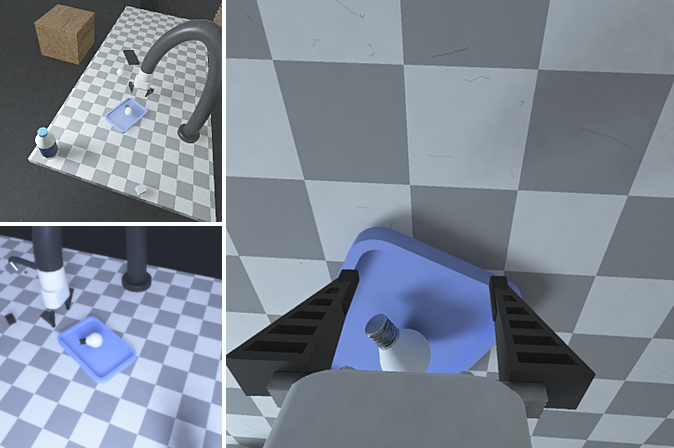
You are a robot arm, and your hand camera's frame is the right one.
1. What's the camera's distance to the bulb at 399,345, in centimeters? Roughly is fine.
I'd say 20 centimeters.
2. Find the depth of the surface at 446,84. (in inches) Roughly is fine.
It's 5 inches away.
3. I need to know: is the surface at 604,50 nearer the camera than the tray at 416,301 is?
Yes
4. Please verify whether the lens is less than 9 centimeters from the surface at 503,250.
No
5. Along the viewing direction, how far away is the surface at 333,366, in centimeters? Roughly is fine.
Maybe 26 centimeters.
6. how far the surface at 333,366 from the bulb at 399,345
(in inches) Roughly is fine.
The distance is about 4 inches.
